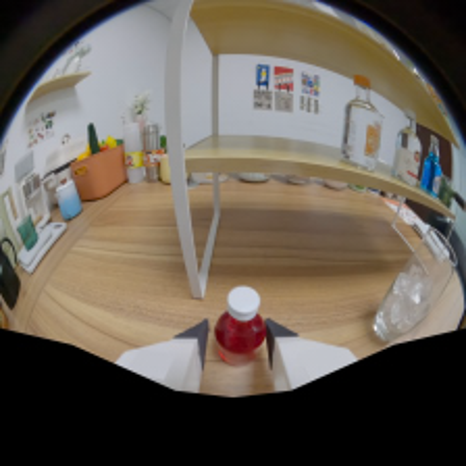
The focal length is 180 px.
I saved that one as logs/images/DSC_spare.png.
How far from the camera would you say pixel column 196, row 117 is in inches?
about 61.7 inches
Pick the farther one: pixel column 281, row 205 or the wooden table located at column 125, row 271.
pixel column 281, row 205
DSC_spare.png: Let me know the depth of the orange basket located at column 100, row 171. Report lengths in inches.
about 16.4 inches
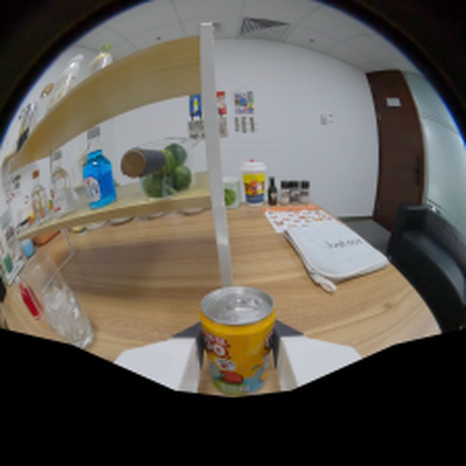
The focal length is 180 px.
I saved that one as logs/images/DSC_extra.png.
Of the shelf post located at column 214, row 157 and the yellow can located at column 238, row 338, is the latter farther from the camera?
no
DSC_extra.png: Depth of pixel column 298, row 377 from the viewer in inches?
about 2.0 inches
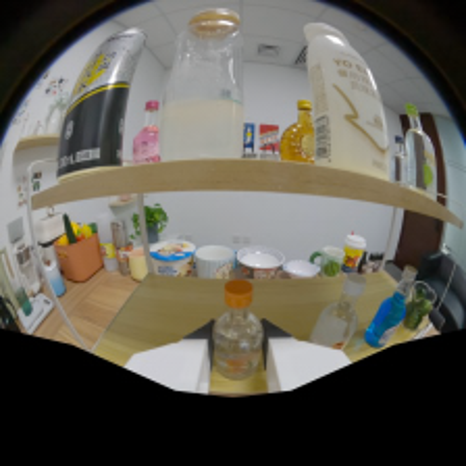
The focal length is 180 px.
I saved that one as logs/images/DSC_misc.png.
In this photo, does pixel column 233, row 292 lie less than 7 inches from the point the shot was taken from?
yes
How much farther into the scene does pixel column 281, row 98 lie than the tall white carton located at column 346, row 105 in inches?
about 57.7 inches
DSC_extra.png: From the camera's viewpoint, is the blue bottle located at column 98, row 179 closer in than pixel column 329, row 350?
no
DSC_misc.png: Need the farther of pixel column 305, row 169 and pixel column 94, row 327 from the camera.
pixel column 94, row 327
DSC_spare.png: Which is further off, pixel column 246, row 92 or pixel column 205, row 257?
pixel column 246, row 92
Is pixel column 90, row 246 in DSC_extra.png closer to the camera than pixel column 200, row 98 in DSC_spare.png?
yes
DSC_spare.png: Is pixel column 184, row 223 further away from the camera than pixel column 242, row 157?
yes
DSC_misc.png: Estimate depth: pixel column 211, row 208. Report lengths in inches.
about 75.2 inches
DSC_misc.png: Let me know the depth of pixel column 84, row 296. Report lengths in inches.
about 15.8 inches
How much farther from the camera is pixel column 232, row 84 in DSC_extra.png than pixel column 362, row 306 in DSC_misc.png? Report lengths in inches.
49.1 inches
